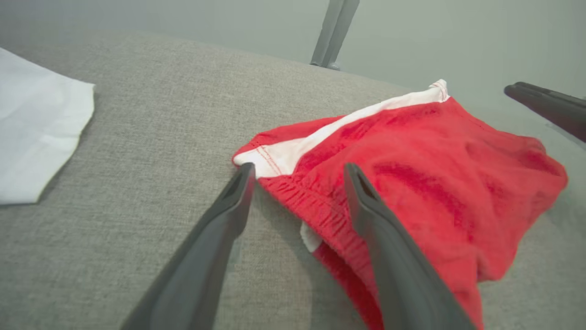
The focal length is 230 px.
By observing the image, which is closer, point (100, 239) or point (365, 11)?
point (100, 239)

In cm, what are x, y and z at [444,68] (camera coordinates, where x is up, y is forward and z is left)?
(25.1, 61.0, -42.2)

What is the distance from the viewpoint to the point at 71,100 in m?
0.129

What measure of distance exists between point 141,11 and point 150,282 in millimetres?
532

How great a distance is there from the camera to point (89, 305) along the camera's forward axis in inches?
3.18

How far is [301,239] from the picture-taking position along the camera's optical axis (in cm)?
11.9

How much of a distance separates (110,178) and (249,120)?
0.091m

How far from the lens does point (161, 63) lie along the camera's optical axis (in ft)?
0.607

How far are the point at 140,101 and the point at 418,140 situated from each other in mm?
204

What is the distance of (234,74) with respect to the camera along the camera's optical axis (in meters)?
0.202

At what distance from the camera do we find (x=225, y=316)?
0.296 ft

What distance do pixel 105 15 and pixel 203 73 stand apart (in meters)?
0.423

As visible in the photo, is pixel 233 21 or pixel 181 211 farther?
pixel 233 21

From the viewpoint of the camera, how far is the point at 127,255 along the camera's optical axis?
0.310 ft

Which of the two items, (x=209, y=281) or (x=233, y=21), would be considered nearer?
(x=209, y=281)

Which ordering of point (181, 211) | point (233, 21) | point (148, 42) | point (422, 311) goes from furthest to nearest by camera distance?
point (233, 21), point (148, 42), point (181, 211), point (422, 311)

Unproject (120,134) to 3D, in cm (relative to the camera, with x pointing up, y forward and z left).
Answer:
(1.4, 13.0, 10.3)

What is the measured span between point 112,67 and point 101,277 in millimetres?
155

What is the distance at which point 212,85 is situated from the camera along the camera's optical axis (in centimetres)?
18.2

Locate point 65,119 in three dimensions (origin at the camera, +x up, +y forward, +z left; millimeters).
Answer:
(22, 121, 129)

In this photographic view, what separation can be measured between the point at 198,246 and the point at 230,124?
105mm

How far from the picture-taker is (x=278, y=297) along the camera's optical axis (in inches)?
3.93

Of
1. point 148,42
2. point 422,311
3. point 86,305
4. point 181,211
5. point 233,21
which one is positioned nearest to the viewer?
point 422,311
